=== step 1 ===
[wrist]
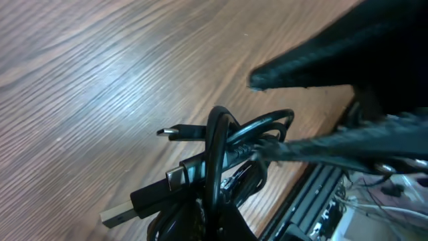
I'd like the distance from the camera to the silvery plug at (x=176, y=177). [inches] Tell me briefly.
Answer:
Close to 3.8 in.
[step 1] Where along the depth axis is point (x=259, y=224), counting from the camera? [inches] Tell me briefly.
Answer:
About 12.7 in.
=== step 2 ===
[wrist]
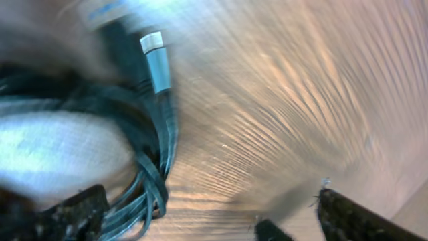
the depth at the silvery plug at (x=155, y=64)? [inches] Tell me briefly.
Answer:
Roughly 4.8 in from the viewpoint.
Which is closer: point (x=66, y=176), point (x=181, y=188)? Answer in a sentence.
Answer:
That's point (x=66, y=176).
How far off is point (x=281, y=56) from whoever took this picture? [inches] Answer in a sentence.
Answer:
I'd say 6.4 in.
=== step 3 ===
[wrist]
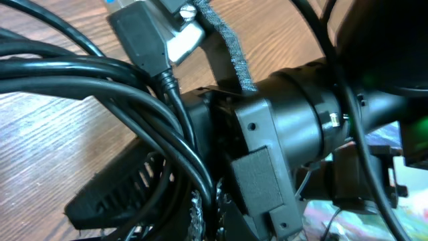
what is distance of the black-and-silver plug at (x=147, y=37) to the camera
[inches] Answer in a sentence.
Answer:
The black-and-silver plug at (x=147, y=37) sits about 3.5 in away.
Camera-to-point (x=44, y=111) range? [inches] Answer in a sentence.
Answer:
It's about 8.6 in away.
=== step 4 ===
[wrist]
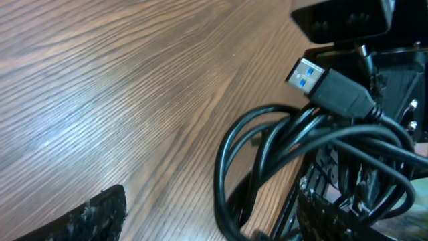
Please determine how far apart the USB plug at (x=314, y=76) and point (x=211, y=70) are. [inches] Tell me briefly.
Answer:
Around 9.0 in, point to point.
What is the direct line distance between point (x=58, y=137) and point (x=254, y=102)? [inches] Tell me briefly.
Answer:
About 10.8 in.
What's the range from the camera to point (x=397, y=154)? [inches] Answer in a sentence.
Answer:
I'd say 4.7 in.
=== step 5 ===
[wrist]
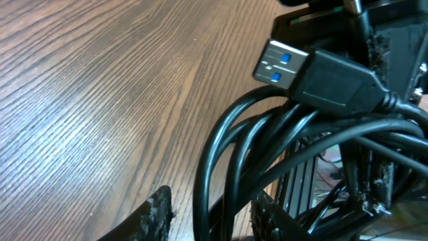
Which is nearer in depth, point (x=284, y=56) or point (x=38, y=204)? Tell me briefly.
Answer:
Looks like point (x=284, y=56).
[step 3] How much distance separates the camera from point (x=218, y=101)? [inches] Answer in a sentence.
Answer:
It's about 4.1 in away.
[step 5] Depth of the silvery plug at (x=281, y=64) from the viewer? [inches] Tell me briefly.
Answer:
Maybe 3.5 in.
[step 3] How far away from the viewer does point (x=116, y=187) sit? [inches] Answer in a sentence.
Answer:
Its depth is about 4.3 in.
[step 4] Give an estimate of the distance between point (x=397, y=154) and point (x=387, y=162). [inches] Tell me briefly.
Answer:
approx 0.4 in
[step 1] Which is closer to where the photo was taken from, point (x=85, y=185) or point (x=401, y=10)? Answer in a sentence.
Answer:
Pretty sure it's point (x=401, y=10).
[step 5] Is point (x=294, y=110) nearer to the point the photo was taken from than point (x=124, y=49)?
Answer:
Yes.
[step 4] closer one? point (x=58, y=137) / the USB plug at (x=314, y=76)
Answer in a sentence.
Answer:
Pretty sure it's the USB plug at (x=314, y=76).
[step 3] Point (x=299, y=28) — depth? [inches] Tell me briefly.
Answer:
22.5 in, roughly.
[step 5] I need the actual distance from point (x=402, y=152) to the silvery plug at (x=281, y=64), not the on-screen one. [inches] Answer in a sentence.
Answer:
It comes to 2.8 in.
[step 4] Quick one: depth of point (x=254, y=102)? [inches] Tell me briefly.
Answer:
14.5 in.
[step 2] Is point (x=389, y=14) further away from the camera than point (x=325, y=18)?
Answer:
Yes.
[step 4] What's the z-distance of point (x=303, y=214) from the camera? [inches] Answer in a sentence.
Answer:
The depth is 3.6 in.
